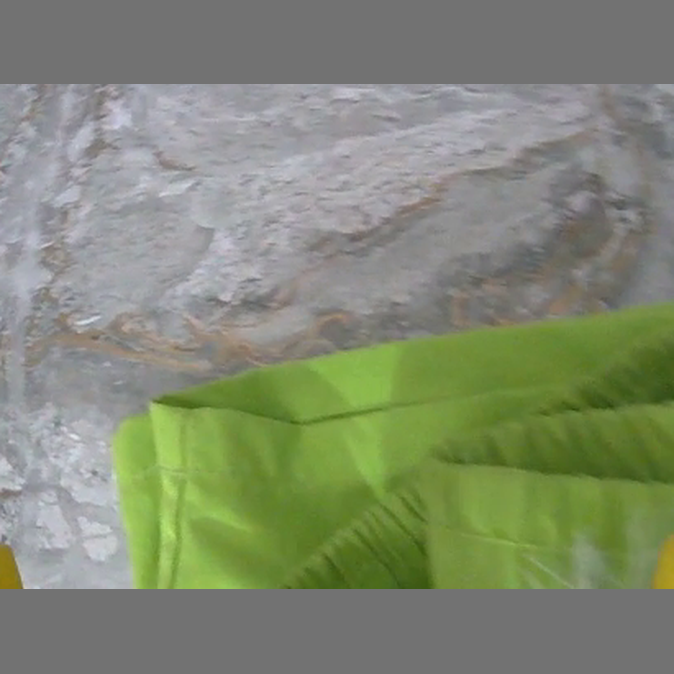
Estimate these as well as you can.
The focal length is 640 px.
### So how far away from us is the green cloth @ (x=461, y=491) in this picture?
13.7 centimeters.

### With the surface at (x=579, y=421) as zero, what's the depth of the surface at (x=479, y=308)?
7.0 centimeters.

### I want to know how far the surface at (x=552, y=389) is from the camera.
17.6 centimeters.

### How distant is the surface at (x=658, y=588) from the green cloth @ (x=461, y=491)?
4.7 centimeters.

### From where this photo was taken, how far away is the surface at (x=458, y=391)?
18.2 centimeters.

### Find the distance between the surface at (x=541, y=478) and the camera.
12.8 centimeters.

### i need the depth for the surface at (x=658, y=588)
9.5 centimeters.

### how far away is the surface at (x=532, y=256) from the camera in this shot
21.6 centimeters.

